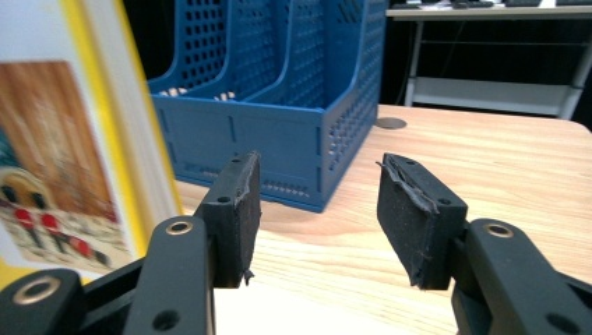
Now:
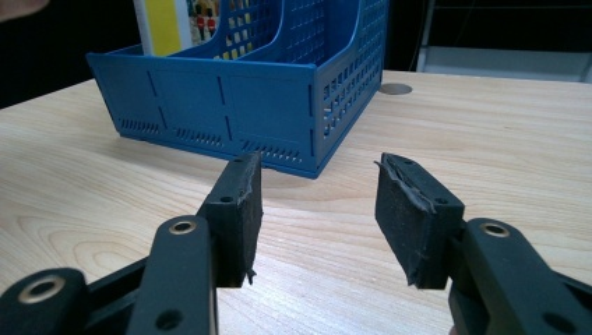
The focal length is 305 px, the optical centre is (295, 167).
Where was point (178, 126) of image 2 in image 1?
[187, 160]
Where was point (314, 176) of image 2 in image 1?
[320, 210]
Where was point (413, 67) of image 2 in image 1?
[402, 99]
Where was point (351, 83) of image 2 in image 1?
[352, 120]
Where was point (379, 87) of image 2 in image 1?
[375, 121]
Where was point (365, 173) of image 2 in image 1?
[366, 207]
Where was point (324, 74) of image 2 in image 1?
[330, 116]
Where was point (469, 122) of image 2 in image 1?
[462, 156]
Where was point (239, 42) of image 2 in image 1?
[245, 80]
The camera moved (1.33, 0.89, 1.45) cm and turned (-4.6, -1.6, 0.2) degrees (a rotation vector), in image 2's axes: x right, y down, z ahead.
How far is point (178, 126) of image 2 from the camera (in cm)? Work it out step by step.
Same point in image 1: (187, 160)
Lens distortion: small
Without the rotation = (187, 160) rotated by (4.6, 1.6, -0.2) degrees = (196, 136)
Shift in x = 196 − 178 = 18 px
Pixels from centre = 196 − 295 = -99 px
Depth = (focal length × move right − pixels from centre × move ahead) ÷ shift = (305 × 1.33 − (-99) × 1.45) ÷ 18 = (405.65 − (-143.55)) ÷ 18 = 549.2 ÷ 18 = 30.5 cm
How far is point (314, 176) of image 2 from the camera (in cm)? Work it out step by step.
Same point in image 1: (320, 210)
Lens distortion: small
Without the rotation = (320, 210) rotated by (4.6, 1.6, -0.2) degrees = (328, 185)
Shift in x = 328 − 314 = 14 px
Pixels from centre = 328 − 295 = 33 px
Depth = (focal length × move right − pixels from centre × move ahead) ÷ shift = (305 × 1.33 − 33 × 1.45) ÷ 14 = (405.65 − 47.85) ÷ 14 = 357.8 ÷ 14 = 25.6 cm
